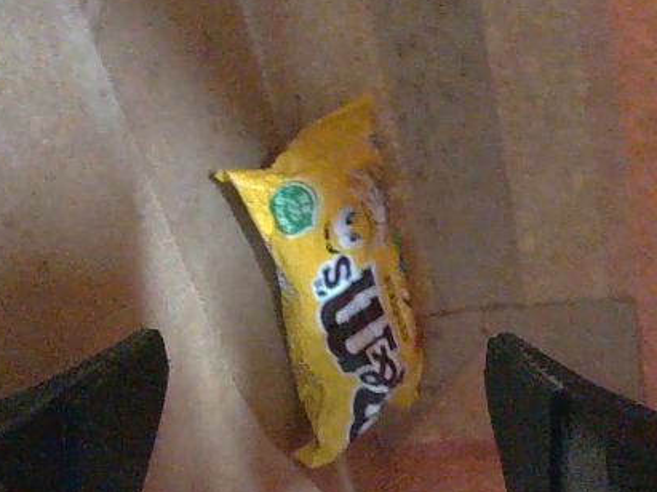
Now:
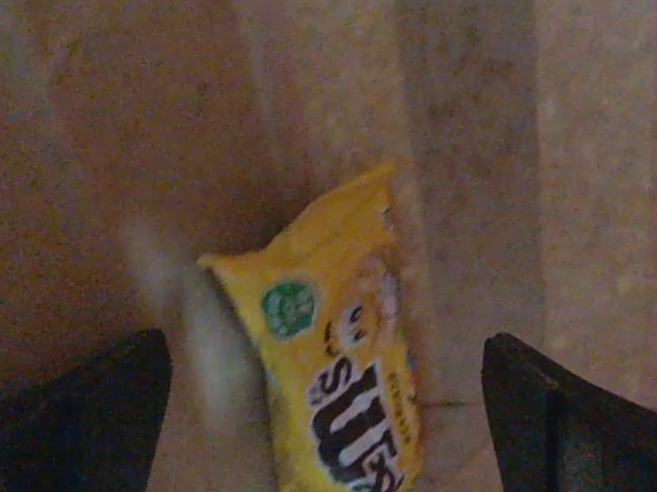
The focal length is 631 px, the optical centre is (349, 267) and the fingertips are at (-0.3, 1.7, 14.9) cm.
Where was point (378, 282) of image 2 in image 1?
[368, 192]
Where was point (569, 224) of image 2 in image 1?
[524, 133]
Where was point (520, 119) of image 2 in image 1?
[471, 44]
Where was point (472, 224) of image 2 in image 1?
[443, 141]
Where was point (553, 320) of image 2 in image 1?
[521, 221]
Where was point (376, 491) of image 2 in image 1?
[381, 378]
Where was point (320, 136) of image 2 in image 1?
[307, 77]
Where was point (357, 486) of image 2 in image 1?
[363, 373]
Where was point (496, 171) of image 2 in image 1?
[457, 92]
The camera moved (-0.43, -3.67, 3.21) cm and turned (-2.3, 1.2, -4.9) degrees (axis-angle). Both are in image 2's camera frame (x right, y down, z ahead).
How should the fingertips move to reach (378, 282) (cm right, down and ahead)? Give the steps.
In image 1: (368, 192)
Lens distortion: small
Without the rotation = (368, 192) rotated by (2.3, -1.2, 4.9) degrees = (362, 168)
Disparity in y = 168 − 282 = -114 px
Pixels from centre = 168 − 267 = -99 px
Depth = (focal length × move down − pixels from centre × move ahead) ÷ disparity = (631 × (-3.67) − (-99) × 3.21) ÷ (-114) = (-2315.77 − (-317.79)) ÷ (-114) = -1997.98 ÷ (-114) = 17.5 cm
Right of the camera = (x − centre x) × depth ÷ focal length = (378 − 349) × 17.5 ÷ 631 = 0.8 cm
Down from the camera = (y − centre y) × depth ÷ focal length = (282 − 267) × 17.5 ÷ 631 = 0.4 cm
From the fingertips = (right, down, depth) − fingertips = (0.8, 0.4, 17.5) − (-0.3, 1.7, 14.9) = (1.1, -1.3, 2.6) cm
Between the fingers? no
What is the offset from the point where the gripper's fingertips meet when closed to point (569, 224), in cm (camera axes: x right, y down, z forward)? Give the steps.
In image 1: (524, 133)
Lens distortion: small
Without the rotation = (524, 133) rotated by (2.3, -1.2, 4.9) degrees = (523, 122)
Disparity in y = 122 − 224 = -102 px
Pixels from centre = 122 − 267 = -145 px
Depth = (focal length × move down − pixels from centre × move ahead) ÷ disparity = (631 × (-3.67) − (-145) × 3.21) ÷ (-102) = (-2315.77 − (-465.45)) ÷ (-102) = -1850.32 ÷ (-102) = 18.1 cm
Right of the camera = (x − centre x) × depth ÷ focal length = (569 − 349) × 18.1 ÷ 631 = 6.3 cm
Down from the camera = (y − centre y) × depth ÷ focal length = (224 − 267) × 18.1 ÷ 631 = -1.2 cm
From the fingertips = (right, down, depth) − fingertips = (6.3, -1.2, 18.1) − (-0.3, 1.7, 14.9) = (6.6, -2.9, 3.2) cm
Between the fingers? no
